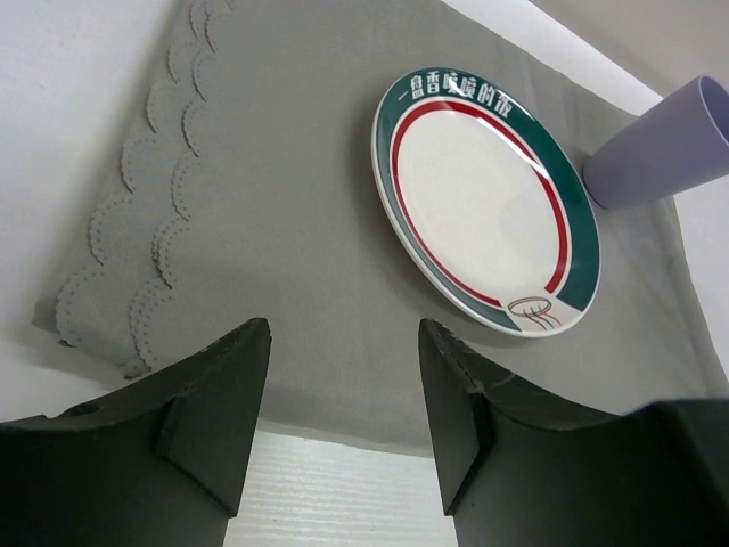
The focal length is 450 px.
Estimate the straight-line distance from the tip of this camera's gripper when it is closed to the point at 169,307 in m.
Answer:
0.083

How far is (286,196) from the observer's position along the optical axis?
23.6cm

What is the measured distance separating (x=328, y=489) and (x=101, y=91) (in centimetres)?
22.1

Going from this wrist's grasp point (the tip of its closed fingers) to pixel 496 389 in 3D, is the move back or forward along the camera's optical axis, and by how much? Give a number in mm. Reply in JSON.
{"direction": "back", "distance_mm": 64}

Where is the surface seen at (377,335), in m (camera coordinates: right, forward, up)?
(0.005, 0.238, -0.030)

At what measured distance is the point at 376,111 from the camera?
11.55 inches

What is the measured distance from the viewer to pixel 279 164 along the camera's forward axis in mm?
240

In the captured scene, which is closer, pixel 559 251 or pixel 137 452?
pixel 137 452

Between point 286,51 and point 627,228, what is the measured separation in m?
0.333

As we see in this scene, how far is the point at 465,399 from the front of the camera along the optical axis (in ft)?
0.285

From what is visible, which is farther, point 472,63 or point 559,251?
point 472,63

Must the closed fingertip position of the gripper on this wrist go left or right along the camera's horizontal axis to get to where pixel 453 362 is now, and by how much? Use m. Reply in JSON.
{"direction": "right", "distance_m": 0.026}

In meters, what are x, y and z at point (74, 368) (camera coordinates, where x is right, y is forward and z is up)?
(-0.115, 0.173, -0.035)

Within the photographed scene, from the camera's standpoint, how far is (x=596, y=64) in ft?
1.714

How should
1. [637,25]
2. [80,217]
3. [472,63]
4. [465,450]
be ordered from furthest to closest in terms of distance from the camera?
[637,25] → [472,63] → [80,217] → [465,450]

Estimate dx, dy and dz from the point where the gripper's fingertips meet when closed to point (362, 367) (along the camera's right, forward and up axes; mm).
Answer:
(3, 77, -28)

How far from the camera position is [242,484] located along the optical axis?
0.381 feet

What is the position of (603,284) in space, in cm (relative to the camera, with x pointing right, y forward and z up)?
(19.2, 36.1, -0.4)

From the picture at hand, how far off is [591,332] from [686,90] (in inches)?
7.68

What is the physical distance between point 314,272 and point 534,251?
176 millimetres

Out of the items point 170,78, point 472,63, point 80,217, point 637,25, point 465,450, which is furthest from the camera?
point 637,25

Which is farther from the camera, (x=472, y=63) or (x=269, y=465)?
(x=472, y=63)

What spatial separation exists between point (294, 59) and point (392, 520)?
0.262 meters

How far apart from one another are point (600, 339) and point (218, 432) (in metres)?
0.318

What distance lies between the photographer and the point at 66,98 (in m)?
0.207

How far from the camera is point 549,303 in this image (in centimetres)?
30.0

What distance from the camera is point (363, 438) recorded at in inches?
8.52
